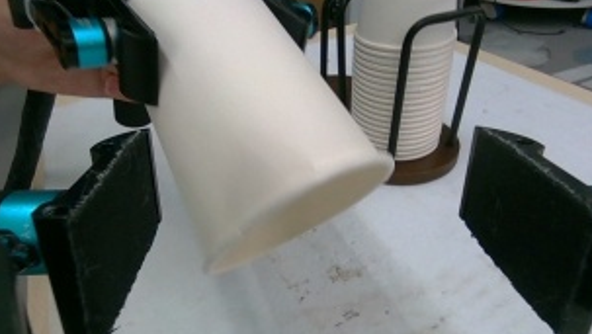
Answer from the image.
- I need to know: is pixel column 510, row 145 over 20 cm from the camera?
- No
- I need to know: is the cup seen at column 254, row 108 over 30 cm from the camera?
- No
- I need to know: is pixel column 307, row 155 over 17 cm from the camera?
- No
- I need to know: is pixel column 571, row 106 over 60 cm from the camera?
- No
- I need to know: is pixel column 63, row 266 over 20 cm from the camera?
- No
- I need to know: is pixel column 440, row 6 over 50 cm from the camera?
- No
